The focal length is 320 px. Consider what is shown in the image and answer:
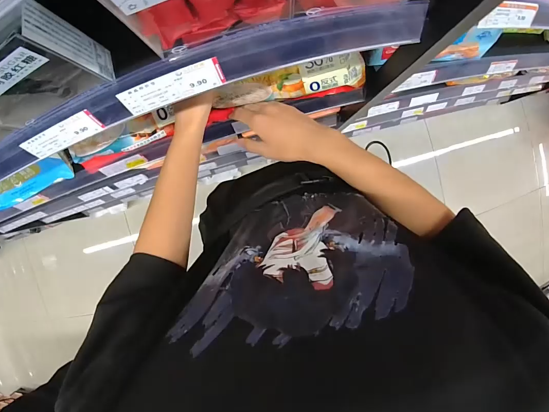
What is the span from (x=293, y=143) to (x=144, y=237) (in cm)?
23.5

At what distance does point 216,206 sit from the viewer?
0.518m

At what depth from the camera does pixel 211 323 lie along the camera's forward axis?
0.791ft

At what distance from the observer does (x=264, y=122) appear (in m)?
0.430

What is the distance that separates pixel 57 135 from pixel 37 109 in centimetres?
4.9

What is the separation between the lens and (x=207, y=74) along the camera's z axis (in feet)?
0.854

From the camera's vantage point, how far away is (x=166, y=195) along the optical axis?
0.396 metres

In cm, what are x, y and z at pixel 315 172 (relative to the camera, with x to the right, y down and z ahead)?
(6.1, -4.8, 46.2)

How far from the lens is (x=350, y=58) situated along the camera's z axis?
0.411m

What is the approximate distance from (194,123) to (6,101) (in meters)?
0.242

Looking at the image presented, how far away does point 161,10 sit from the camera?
0.164m

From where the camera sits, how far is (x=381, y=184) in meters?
0.393

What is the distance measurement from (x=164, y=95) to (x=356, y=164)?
25.1cm

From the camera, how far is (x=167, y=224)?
15.63 inches

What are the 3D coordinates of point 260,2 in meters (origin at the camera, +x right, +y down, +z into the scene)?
(-0.002, -0.147, 0.196)

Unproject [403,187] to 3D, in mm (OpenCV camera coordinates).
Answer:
(170, -24, 390)
